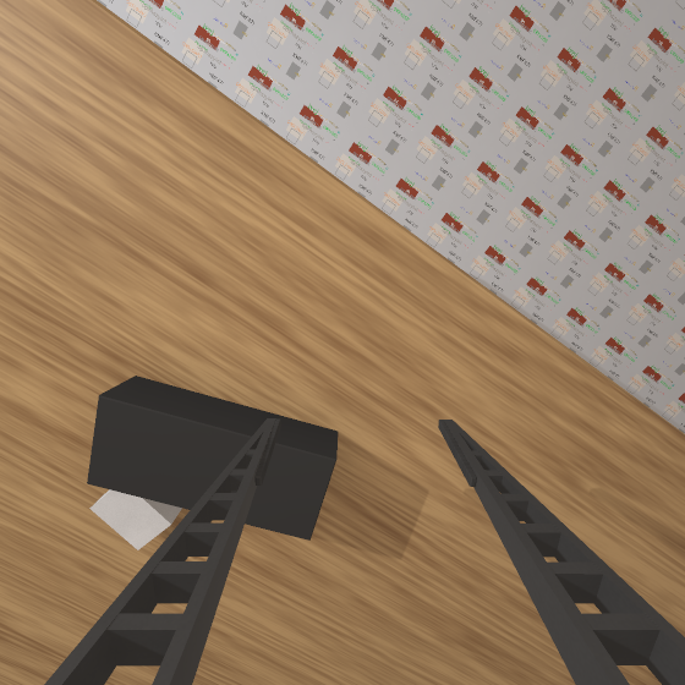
How far off is the box at (197, 444) from whoever took this picture (mm)?
Answer: 199
So is the spot at (279, 407) further from the camera than 500mm, would you say?
Answer: No.
What's the camera depth reading for the block at (135, 516) (mm)?
Answer: 232
Please give distance of the box at (197, 444) from the block at (135, 516). [mm]
Answer: 89
What's the depth to the spot at (639, 206) (mm)?
Answer: 901
Which is closer to where the photo was taken from, the spot at (103, 576) or the spot at (284, 305)?
Answer: spot at (284, 305)
Range to the spot at (360, 126) (mm)?
Answer: 864
